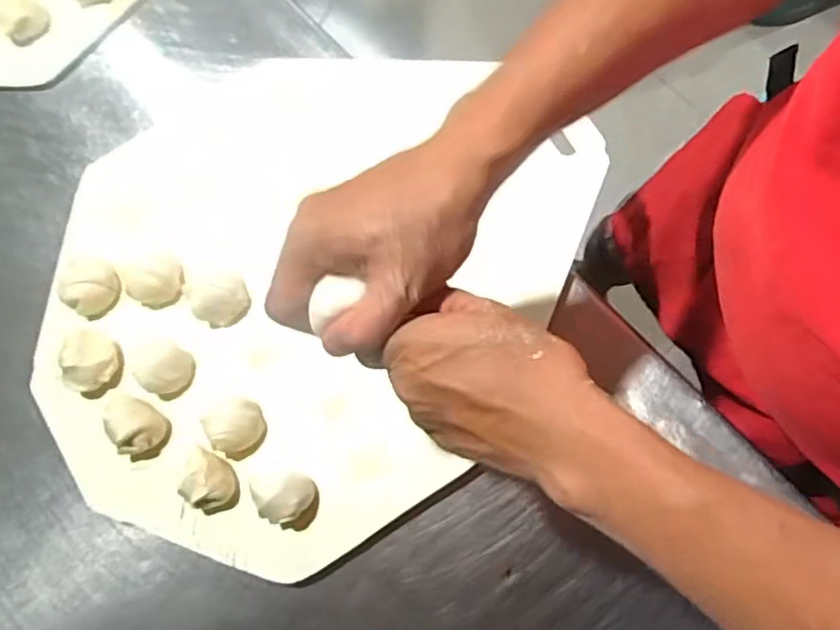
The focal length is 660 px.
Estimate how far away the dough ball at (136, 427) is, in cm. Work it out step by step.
Edge pixels: (103, 427), (171, 427)
Physical size ~ 5.5 cm
Size in pixels = 171 - 103 = 68 px
Distance = focal length * physical size / size in pixels = 660 * 5.5 / 68 = 53.4 cm
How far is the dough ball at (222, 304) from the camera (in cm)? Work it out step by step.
Edge pixels: (188, 301), (251, 301)
Physical size ~ 5.3 cm
Size in pixels = 251 - 188 = 63 px
Distance = focal length * physical size / size in pixels = 660 * 5.3 / 63 = 55.5 cm
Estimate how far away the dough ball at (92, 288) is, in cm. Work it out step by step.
Edge pixels: (56, 288), (121, 288)
Physical size ~ 5.5 cm
Size in pixels = 121 - 56 = 65 px
Distance = focal length * physical size / size in pixels = 660 * 5.5 / 65 = 55.8 cm
